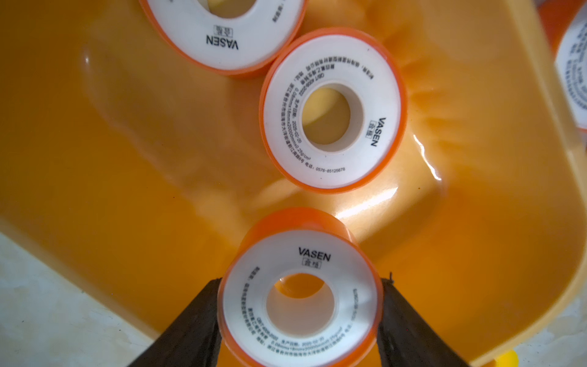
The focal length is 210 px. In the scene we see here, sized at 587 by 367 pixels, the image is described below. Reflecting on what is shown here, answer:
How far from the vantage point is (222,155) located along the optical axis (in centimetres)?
12.2

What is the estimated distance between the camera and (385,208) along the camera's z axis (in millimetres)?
135

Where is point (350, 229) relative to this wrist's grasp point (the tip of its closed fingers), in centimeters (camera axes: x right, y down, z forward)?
(3.7, -1.7, 4.4)

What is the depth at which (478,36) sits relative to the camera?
0.067 m

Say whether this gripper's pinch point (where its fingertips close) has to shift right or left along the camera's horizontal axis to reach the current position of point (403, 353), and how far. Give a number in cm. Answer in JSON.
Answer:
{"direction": "right", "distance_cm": 3.7}

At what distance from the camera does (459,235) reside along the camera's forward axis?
4.94 inches

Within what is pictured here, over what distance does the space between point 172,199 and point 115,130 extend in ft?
0.147

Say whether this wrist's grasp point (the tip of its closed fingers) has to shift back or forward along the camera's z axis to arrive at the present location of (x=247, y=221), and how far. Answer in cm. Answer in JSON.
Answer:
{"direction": "forward", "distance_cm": 3.9}

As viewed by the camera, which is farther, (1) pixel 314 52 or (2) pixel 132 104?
(2) pixel 132 104

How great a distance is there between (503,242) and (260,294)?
0.125m

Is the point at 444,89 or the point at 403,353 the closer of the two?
the point at 403,353

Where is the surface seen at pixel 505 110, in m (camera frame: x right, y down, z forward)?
(0.078, -0.023, 0.077)

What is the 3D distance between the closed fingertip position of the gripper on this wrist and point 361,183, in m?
0.059

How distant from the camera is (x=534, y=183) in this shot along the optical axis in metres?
0.085

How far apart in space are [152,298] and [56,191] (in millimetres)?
54

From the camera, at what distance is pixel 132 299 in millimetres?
81

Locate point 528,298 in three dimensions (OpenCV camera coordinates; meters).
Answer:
(0.108, 0.053, 0.095)

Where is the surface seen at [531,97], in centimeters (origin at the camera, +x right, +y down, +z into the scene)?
(7.7, -2.4, 6.7)

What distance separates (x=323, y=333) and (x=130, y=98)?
14.4 centimetres

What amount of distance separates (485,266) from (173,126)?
0.186 meters

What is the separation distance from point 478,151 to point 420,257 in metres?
0.073

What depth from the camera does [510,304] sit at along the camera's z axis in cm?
9.8

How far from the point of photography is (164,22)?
84 millimetres

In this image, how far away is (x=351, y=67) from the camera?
0.090 metres
